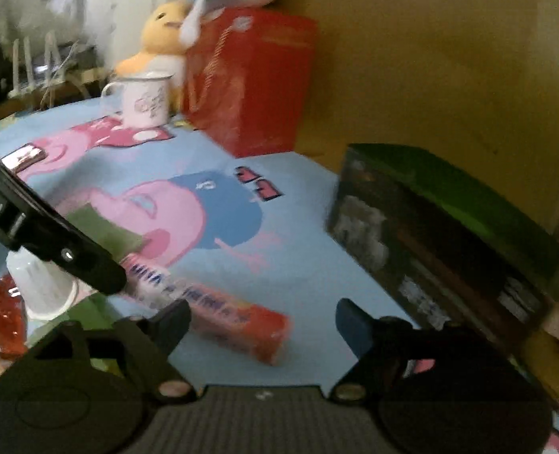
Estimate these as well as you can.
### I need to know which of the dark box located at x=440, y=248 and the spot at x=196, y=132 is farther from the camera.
The spot at x=196, y=132.

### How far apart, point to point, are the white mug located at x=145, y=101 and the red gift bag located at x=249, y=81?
207 millimeters.

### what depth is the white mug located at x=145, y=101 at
449 millimeters.

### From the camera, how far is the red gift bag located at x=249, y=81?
370 millimeters.

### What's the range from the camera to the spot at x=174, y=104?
500 millimeters.

